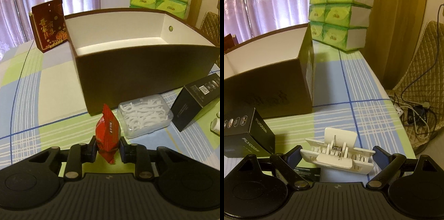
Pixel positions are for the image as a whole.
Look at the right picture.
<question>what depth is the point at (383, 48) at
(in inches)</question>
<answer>I'd estimate 24.9 inches.</answer>
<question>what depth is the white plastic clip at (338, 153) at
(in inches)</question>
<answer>I'd estimate 4.8 inches.</answer>
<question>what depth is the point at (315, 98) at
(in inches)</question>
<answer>I'd estimate 10.6 inches.</answer>
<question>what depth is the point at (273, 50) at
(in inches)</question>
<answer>I'd estimate 13.8 inches.</answer>
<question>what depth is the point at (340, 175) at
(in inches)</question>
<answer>I'd estimate 6.6 inches.</answer>
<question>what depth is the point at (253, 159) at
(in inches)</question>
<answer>I'd estimate 2.8 inches.</answer>
